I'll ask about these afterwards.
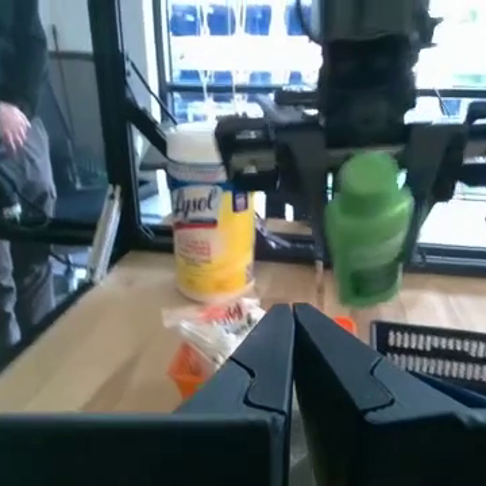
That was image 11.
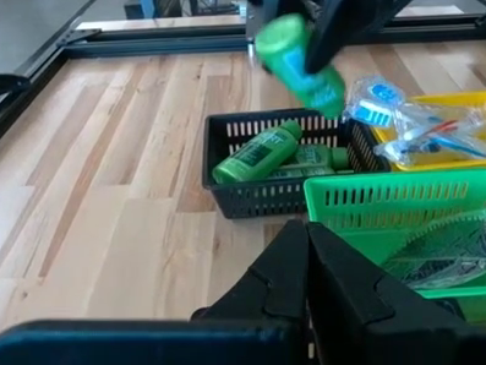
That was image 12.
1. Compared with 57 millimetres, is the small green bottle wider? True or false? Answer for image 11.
false
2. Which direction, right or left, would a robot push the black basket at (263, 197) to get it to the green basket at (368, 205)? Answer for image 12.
right
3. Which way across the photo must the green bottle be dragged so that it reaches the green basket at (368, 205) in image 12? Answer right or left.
right
